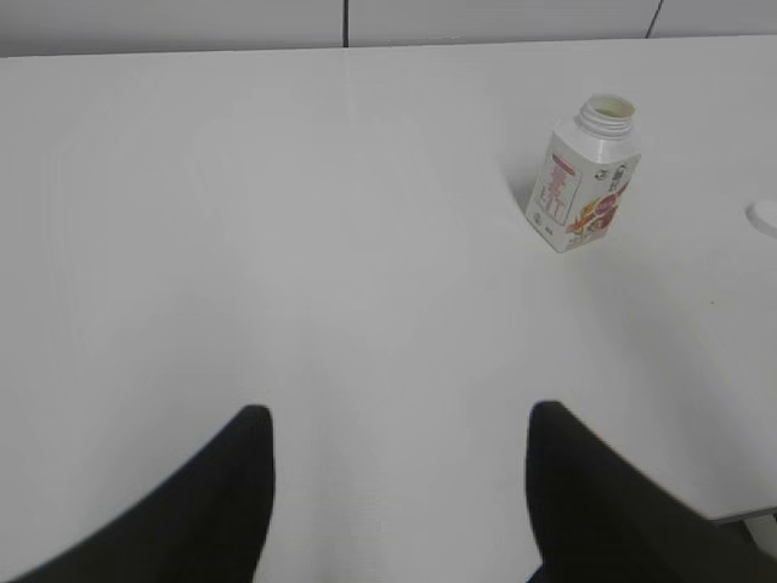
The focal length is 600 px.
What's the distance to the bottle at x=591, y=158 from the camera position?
0.421 m.

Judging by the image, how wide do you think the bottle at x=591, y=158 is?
0.064 m.

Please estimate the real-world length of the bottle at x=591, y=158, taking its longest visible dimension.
0.127 m.

